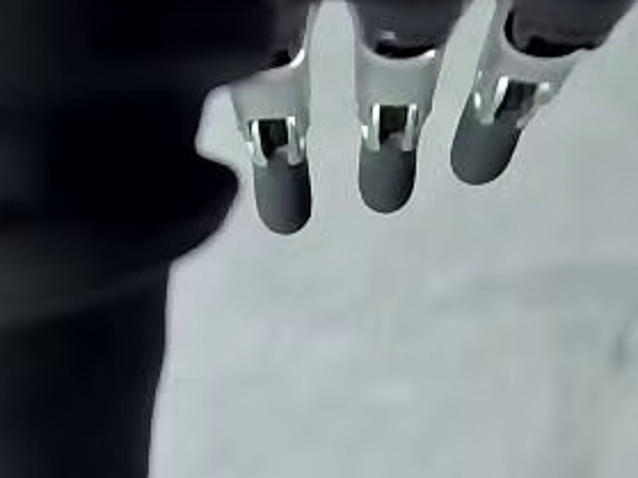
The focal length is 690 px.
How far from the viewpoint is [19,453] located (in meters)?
0.054

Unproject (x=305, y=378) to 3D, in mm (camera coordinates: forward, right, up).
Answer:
(332, -7, -68)

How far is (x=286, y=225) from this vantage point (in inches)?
7.30

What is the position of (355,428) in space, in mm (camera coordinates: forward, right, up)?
(310, 17, -87)

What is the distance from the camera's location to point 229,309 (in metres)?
0.366

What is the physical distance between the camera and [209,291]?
0.377m

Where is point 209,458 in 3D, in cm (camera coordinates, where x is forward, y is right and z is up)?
(29.0, -4.8, -9.5)

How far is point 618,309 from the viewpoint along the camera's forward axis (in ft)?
1.288

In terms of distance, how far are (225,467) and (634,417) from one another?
0.653 ft

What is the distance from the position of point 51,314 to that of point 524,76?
0.384 feet

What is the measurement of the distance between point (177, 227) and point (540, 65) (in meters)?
0.102

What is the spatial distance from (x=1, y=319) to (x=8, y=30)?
0.019 metres

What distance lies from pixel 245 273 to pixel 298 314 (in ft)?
0.142

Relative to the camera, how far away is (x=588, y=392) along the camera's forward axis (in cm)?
34.1

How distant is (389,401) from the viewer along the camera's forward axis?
0.325 m

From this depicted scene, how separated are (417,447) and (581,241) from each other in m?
0.202

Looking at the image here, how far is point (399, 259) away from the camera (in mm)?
411

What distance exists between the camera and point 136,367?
0.062 m
